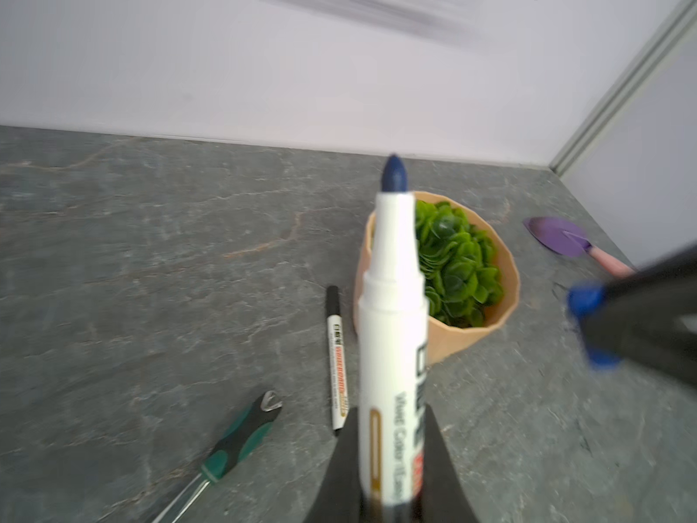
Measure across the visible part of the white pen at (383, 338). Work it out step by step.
Actual size ≈ 1.2 cm
Edges: (357, 338), (428, 338)
Size in the image = 428 − 357 = 71 px
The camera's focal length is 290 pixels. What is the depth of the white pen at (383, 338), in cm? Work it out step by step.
Depth = focal length × actual size ÷ size in the image = 290 × 1.2 ÷ 71 = 4.9 cm
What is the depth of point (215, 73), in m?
0.384
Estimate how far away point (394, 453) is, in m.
0.053
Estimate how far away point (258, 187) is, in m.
0.392
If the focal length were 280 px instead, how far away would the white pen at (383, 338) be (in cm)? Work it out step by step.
Depth = focal length × actual size ÷ size in the image = 280 × 1.2 ÷ 71 = 4.7 cm
